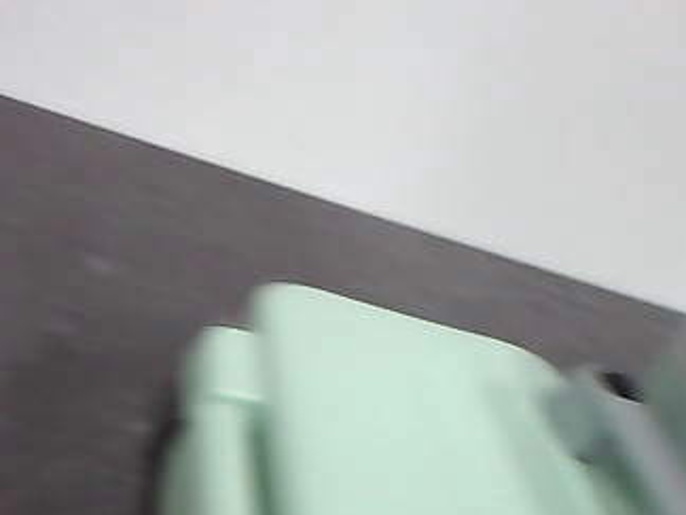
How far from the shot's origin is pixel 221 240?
25.32 inches

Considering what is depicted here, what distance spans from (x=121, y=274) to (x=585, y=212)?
1.453 ft

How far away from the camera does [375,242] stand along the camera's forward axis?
749 millimetres

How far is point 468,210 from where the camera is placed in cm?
81.6

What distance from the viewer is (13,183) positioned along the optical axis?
595mm

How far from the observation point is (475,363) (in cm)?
44.7

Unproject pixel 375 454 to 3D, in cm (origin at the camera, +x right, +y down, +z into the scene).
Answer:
(1.2, 7.3, 35.2)

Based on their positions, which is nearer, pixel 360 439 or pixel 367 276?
pixel 360 439

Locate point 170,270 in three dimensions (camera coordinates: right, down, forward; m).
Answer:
(-0.104, 0.008, 0.584)

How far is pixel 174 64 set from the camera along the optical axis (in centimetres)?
70.6

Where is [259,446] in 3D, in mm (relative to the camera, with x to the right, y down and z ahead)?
(-31, 70, 355)

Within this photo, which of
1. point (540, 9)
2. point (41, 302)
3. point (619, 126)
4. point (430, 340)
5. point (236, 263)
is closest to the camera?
point (430, 340)

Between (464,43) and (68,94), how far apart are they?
0.952 feet

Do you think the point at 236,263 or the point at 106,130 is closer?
the point at 236,263

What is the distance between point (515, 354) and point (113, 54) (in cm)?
38.2

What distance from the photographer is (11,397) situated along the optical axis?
43.1 centimetres

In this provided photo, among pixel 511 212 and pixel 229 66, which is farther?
pixel 511 212

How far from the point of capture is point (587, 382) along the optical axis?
1.324ft

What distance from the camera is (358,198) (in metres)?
0.790

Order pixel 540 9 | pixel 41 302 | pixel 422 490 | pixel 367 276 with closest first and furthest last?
1. pixel 422 490
2. pixel 41 302
3. pixel 367 276
4. pixel 540 9

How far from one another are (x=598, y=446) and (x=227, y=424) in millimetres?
156

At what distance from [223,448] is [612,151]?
1.836 feet

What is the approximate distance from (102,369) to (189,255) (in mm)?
147
